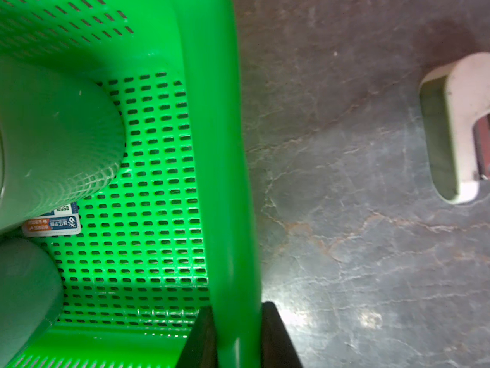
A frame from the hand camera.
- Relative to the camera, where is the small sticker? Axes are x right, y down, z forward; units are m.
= (-0.132, 0.034, 0.195)
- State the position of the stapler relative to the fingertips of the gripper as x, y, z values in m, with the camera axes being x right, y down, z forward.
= (0.120, -0.065, 0.029)
